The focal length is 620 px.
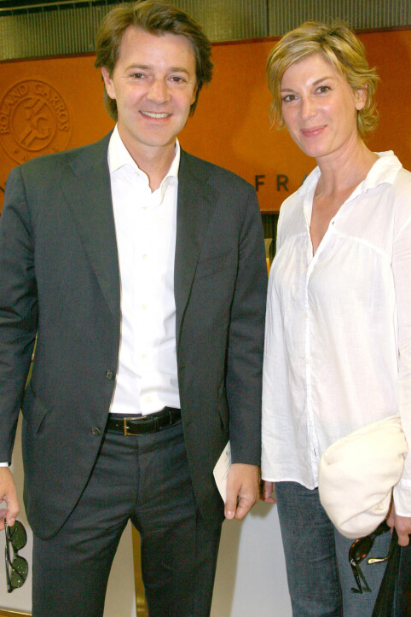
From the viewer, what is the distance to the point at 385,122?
3.21 m

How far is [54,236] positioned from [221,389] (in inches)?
21.6

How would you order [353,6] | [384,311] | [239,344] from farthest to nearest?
[353,6]
[239,344]
[384,311]

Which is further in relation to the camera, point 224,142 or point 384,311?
point 224,142

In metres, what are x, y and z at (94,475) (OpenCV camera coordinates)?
(-0.26, 0.39, 1.45)

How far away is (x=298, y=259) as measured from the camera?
4.79 ft

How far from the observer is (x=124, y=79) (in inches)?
58.4

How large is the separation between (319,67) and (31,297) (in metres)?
0.85

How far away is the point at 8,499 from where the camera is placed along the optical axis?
141 cm

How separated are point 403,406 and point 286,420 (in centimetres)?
33

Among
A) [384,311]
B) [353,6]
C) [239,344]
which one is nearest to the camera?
[384,311]

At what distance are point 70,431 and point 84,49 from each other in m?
2.92

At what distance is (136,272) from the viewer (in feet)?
4.72

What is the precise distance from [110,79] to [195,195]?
14.8 inches

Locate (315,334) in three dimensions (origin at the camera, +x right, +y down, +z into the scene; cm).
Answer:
(25, 6, 140)

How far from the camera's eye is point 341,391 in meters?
1.38

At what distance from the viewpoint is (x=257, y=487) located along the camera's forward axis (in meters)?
1.60

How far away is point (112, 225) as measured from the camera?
1410 mm

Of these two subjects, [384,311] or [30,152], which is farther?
[30,152]

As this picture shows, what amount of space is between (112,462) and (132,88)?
0.88 metres

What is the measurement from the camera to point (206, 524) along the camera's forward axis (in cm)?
156

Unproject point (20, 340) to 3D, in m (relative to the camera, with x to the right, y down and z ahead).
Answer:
(-0.44, 0.07, 1.46)

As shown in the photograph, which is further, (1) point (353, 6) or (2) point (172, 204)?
(1) point (353, 6)
